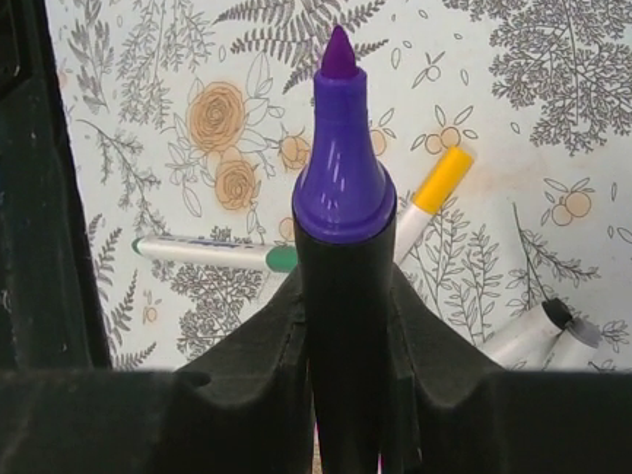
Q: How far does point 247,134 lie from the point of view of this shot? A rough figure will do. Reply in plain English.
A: In camera coordinates, point 247,134 has a depth of 30 centimeters.
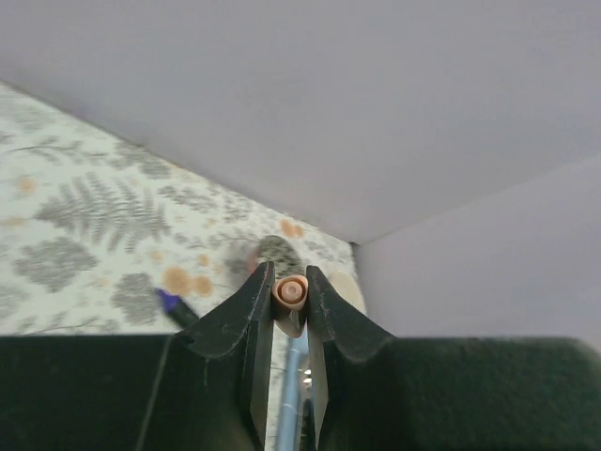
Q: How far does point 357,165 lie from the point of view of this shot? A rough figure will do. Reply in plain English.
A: In camera coordinates, point 357,165 has a depth of 64 centimeters.
